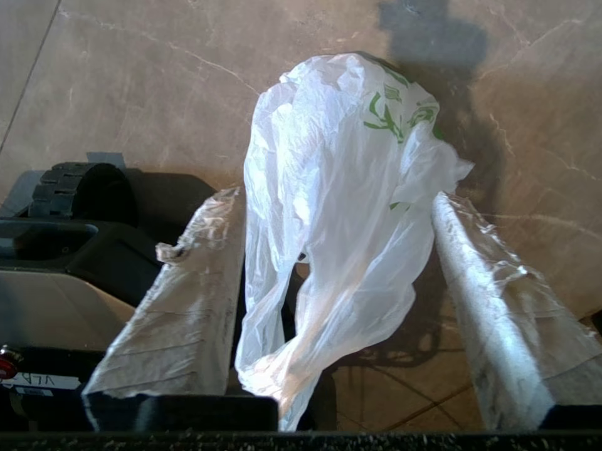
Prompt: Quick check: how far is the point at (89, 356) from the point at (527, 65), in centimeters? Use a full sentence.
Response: Measured point to point, the point at (89, 356) and the point at (527, 65) are 55cm apart.

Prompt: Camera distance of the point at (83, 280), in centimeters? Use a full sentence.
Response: The distance from the camera to the point at (83, 280) is 33cm.

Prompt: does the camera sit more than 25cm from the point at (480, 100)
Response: Yes

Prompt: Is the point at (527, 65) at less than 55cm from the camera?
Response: Yes

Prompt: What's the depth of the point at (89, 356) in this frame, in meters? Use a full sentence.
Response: The camera is separated from the point at (89, 356) by 0.39m.

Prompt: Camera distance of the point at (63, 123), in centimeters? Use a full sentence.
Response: The distance from the camera to the point at (63, 123) is 54cm.

